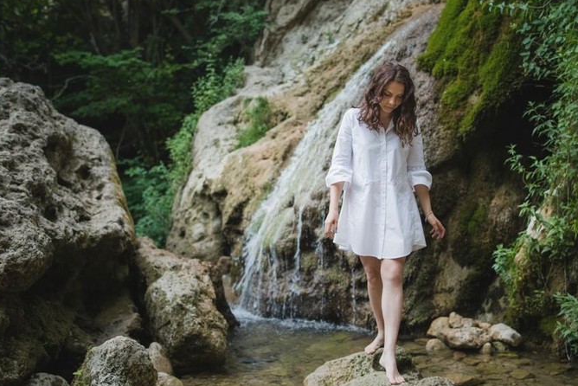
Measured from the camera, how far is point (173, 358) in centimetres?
440

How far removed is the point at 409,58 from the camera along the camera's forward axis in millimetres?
6700

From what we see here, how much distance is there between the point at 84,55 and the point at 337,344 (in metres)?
11.4

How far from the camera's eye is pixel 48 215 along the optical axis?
437 cm

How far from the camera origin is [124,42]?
14568 mm

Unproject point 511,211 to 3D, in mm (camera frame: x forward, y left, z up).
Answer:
(5124, -2275, -191)

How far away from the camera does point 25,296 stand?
388cm

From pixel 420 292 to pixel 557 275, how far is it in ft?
4.76

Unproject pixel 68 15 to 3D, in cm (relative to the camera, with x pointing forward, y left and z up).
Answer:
(1419, 595, 481)

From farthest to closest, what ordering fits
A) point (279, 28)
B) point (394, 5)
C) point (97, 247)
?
point (279, 28), point (394, 5), point (97, 247)

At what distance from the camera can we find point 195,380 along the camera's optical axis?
4239 mm

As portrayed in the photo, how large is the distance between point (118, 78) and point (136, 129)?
1.46 meters

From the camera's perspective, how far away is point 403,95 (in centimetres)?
339

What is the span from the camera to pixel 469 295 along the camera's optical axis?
5.18 m

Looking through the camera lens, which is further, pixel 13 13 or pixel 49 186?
pixel 13 13

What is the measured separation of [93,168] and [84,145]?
1.31 feet

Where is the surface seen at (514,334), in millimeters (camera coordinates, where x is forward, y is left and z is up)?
(4374, -1976, -1240)

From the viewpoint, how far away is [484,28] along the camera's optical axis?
18.2ft

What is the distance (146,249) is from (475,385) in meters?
3.70

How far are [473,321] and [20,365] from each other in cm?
379

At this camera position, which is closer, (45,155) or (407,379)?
(407,379)

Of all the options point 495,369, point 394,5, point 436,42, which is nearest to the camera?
point 495,369

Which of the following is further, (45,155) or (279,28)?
(279,28)
